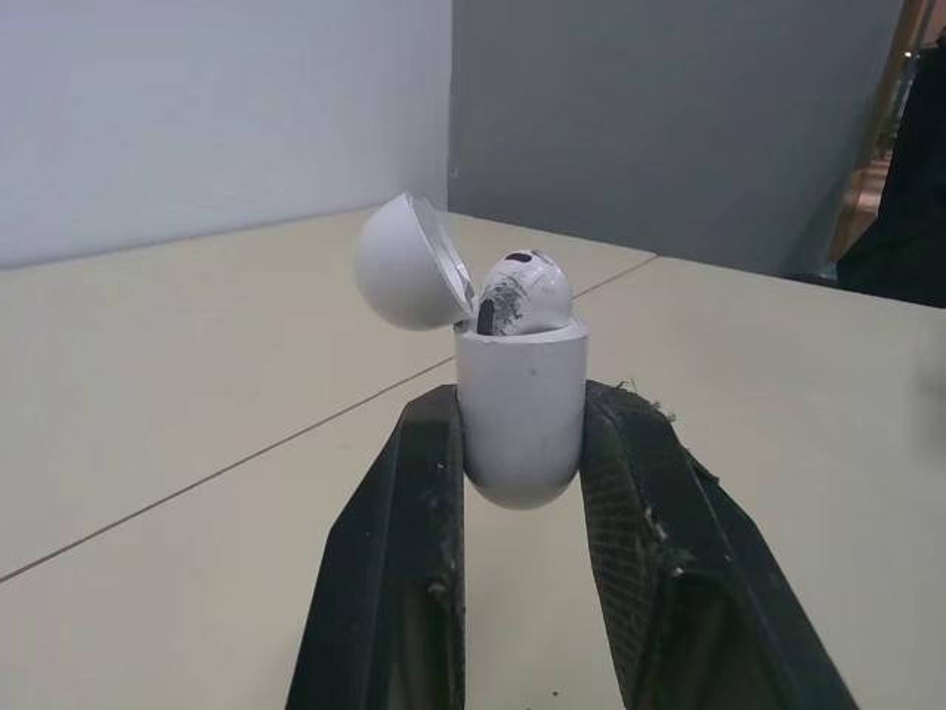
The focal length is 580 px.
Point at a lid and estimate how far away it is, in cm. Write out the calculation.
Location: (411, 277)
Opposite edges: (377, 212), (438, 327)
Span in pixels = √((438 - 377)² + (327 - 212)²) = 130 px
True span ≈ 1.9 cm
Depth = focal length · true span / span in pixels = 580 · 1.9 / 130 = 8.5 cm
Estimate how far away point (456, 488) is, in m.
0.067
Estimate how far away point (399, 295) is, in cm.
8.3
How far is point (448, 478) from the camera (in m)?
0.068
